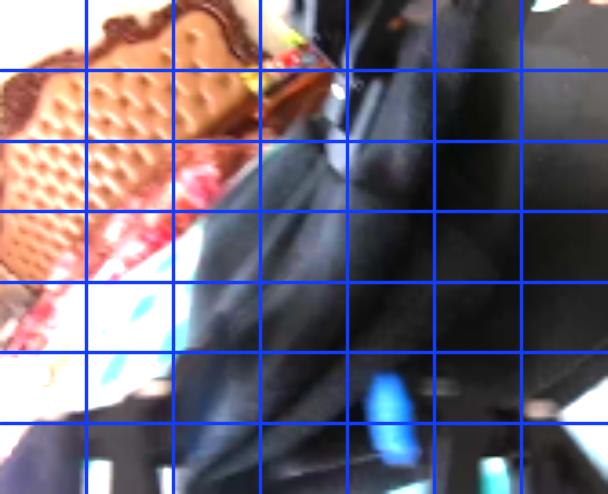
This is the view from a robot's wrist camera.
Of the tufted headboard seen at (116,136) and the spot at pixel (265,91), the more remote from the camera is the tufted headboard seen at (116,136).
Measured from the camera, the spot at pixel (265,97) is 118 centimetres away.
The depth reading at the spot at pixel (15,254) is 168 centimetres.
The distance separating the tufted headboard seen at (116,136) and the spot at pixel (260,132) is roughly 69 centimetres.
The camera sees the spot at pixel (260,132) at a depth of 133 centimetres.
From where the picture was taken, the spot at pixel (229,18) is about 118 centimetres away.
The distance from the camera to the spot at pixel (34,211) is 154 centimetres.
